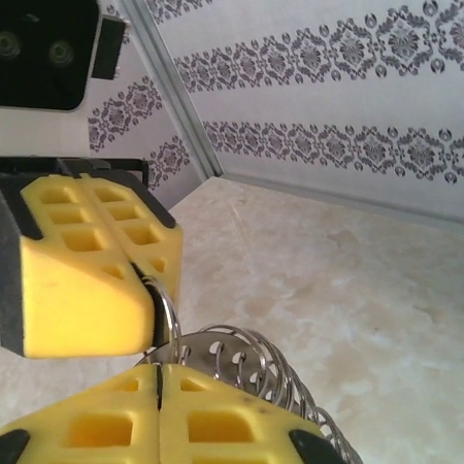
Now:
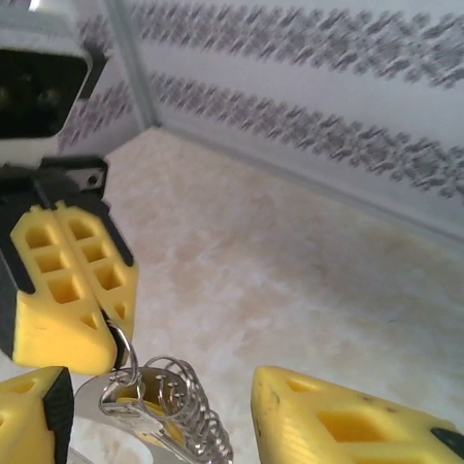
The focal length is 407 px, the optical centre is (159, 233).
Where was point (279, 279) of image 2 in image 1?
[376, 329]
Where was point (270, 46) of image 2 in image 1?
[323, 67]
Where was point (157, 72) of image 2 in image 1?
[208, 122]
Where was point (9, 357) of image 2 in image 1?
moved
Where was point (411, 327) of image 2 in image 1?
out of view
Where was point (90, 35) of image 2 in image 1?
[137, 98]
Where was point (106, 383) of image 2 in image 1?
moved
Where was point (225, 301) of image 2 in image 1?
[309, 361]
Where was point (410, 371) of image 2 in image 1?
out of view
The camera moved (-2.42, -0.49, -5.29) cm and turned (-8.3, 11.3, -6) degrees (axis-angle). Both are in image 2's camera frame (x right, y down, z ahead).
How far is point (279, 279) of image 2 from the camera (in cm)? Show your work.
In image 1: (376, 329)
Lens distortion: small
With the camera's turn undone = (376, 329) rotated by (8.3, -11.3, 6) degrees = (271, 279)
Parallax in x = 271 - 279 = -8 px, too small to triangulate
Estimated depth ≈ 50.0 cm
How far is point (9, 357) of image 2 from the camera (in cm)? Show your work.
In image 1: it moved, so can't triangulate
Estimated depth ≈ 15.1 cm
